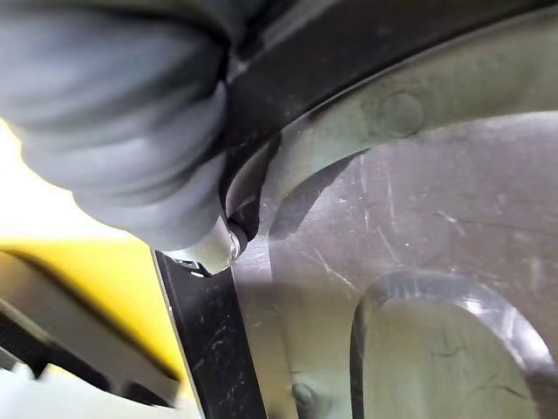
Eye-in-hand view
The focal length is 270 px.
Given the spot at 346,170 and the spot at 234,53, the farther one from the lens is the spot at 346,170.
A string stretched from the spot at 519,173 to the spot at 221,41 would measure 90 mm.
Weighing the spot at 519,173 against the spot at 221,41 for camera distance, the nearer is the spot at 221,41.
